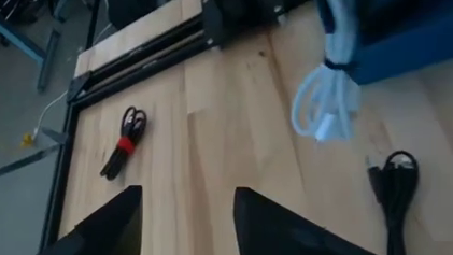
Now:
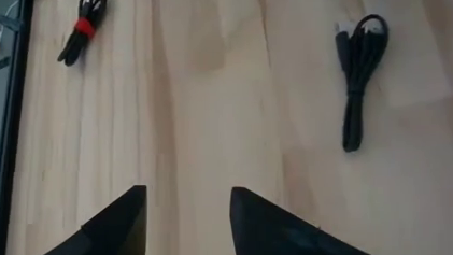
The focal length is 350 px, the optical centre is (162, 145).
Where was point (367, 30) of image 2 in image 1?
[397, 165]
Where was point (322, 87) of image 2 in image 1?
[360, 216]
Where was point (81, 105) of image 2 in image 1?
hidden
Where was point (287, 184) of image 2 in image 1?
out of view
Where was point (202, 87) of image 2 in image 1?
hidden
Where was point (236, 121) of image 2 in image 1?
hidden
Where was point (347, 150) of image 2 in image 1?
out of view
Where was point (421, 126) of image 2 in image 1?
out of view
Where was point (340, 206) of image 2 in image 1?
out of view
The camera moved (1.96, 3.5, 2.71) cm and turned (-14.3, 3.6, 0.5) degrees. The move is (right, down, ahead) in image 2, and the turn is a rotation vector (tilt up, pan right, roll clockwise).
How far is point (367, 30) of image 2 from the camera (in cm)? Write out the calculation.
Same point in image 1: (397, 165)
Lens distortion: small
With the camera's turn undone = (397, 165) rotated by (14.3, -3.6, -0.5) degrees = (370, 76)
Disparity in y = 76 - 30 = 46 px
Pixels from centre = 76 - 145 = -69 px
Depth = (focal length * move down - pixels from centre * move ahead) / disparity = (350 * 3.5 - (-69) * 2.71) / 46 = (1225 - (-186.99)) / 46 = 1411.99 / 46 = 30.7 cm
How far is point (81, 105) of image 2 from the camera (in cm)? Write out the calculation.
Same point in image 1: hidden, so can't triangulate
Depth ~ 48.5 cm
